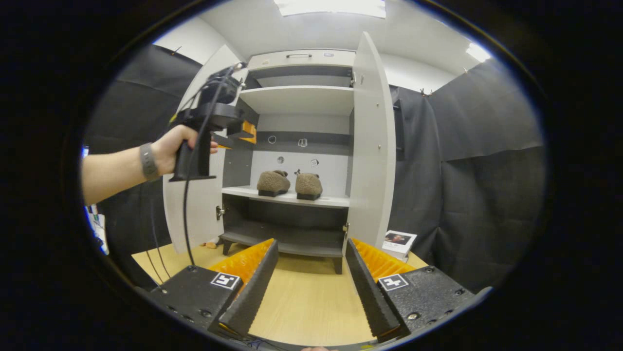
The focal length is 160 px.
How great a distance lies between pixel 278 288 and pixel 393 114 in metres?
0.580

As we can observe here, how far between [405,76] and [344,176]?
4.329 ft

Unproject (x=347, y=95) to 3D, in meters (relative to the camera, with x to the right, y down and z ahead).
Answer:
(0.133, -0.363, 0.503)

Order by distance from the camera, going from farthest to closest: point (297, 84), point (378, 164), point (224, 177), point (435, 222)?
point (435, 222) → point (297, 84) → point (224, 177) → point (378, 164)

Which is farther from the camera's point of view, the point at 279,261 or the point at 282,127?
the point at 282,127

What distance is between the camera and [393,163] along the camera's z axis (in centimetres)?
20.5

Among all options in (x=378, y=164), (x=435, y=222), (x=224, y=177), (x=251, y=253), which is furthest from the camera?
(x=435, y=222)

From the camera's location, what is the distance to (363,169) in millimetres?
337

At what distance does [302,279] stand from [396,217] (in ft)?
2.830

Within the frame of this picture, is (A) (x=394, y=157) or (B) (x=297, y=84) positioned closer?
(A) (x=394, y=157)

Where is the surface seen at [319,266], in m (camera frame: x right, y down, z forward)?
(0.028, 0.389, 0.523)

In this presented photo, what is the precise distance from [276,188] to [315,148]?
0.370 m

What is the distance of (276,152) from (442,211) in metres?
1.263

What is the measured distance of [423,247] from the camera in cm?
91.8

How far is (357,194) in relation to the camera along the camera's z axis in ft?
1.231

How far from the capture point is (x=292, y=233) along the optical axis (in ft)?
2.002

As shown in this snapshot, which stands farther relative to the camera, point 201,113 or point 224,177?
point 224,177

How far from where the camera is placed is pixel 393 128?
212mm

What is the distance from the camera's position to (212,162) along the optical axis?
443 mm

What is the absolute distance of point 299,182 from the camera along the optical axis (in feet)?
1.414

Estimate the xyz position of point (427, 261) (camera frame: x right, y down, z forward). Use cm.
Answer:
(99.8, 80.5, 88.8)

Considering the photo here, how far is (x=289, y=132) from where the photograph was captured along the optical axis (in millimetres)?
762

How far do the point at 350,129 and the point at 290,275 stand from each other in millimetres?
735
